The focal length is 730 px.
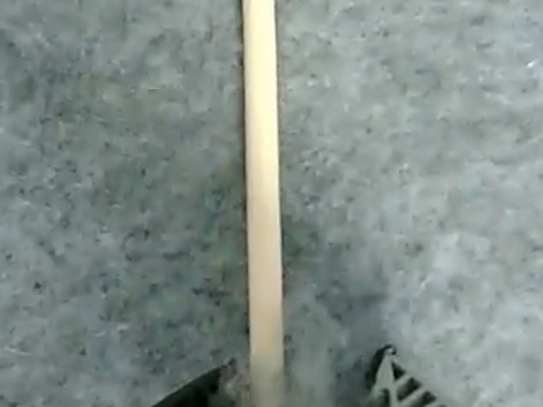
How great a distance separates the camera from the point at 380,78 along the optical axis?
0.497ft

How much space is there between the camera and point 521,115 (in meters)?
0.15

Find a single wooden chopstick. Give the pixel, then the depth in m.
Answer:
[261,198], 0.148 m

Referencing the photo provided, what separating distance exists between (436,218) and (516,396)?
3.9 cm

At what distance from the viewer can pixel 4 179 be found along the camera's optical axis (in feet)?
0.51

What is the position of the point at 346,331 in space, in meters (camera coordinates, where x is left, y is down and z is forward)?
(-0.015, 0.026, 0.150)

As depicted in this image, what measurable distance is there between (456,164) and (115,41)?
7.4 cm

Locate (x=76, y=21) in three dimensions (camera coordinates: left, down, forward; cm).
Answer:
(4.0, -3.7, 15.5)

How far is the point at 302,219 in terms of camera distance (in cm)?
15.2

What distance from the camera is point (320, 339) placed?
5.91 inches

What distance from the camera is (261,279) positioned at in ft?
0.48

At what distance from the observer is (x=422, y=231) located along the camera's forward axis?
149mm

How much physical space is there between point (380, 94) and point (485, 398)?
65mm

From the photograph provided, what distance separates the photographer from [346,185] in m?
0.15
